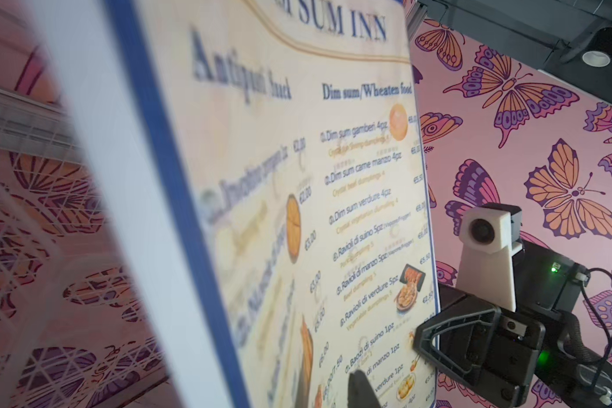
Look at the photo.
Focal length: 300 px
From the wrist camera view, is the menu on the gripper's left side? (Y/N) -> Y
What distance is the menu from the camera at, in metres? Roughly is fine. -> 0.09 metres
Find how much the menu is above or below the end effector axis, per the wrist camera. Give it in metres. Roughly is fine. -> 0.09 metres up
